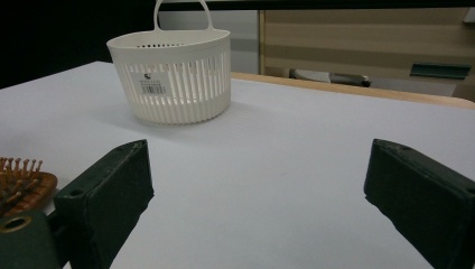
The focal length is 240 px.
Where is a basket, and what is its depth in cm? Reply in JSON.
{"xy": [173, 79], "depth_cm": 28.1}
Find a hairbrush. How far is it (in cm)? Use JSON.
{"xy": [19, 182], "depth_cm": 19.1}
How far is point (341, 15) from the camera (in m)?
1.206
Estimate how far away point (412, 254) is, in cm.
15.5
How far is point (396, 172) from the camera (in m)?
0.082
